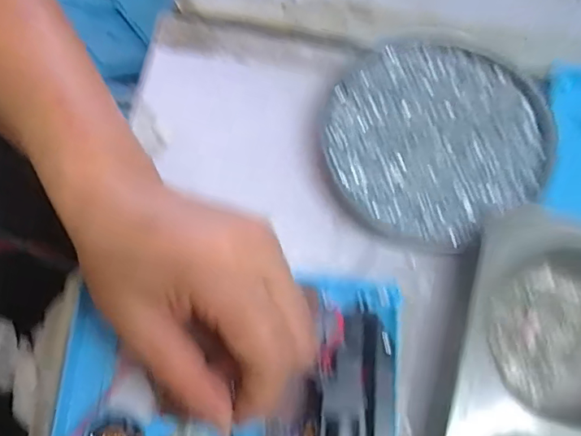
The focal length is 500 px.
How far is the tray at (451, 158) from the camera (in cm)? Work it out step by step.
Endpoints: (319, 144), (556, 144)
True size ≈ 14.5 cm
Apparent size = 556 - 319 = 237 px
Distance = focal length × true size / apparent size = 500 × 14.5 / 237 = 30.6 cm
